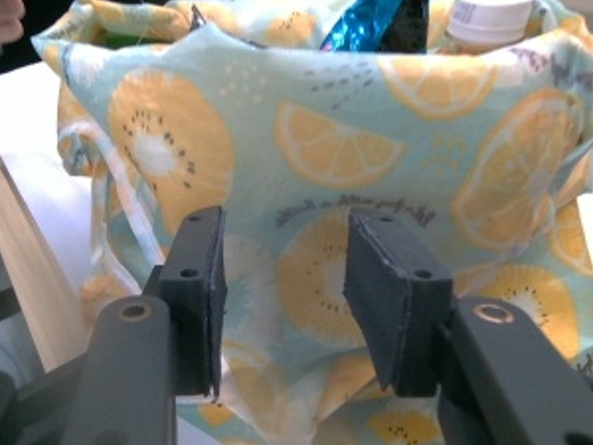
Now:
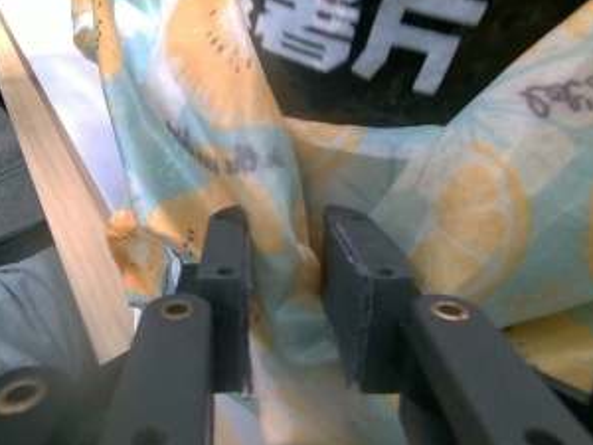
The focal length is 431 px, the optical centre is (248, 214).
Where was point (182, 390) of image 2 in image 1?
on the gripper
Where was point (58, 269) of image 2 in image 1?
[22, 336]
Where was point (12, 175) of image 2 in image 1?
out of view
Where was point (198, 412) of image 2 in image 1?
on the gripper
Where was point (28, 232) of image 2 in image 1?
out of view
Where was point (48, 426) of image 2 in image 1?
on the gripper
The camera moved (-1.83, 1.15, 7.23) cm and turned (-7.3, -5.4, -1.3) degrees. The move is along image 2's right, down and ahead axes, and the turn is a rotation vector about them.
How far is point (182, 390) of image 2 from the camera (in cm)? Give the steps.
Same point in image 1: it moves with the camera, so can't triangulate
Estimated depth: about 5.4 cm
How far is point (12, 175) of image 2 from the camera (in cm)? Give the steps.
Same point in image 1: out of view, so can't triangulate
Estimated depth: about 140.5 cm
